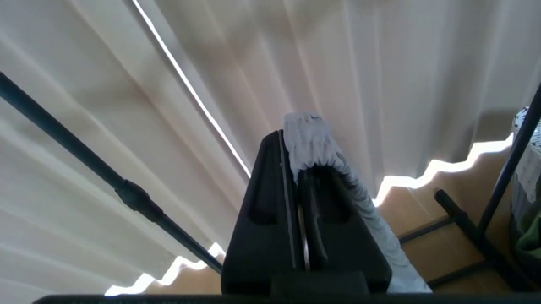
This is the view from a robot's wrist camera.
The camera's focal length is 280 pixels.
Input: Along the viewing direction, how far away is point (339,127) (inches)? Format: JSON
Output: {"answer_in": 33}
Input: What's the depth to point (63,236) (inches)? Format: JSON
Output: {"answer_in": 36}
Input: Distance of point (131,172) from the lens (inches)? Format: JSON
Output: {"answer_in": 31}
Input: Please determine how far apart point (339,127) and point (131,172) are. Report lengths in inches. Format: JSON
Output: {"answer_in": 25}
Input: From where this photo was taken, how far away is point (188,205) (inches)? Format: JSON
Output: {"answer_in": 36}
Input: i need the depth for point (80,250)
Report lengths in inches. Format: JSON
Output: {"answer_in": 40}
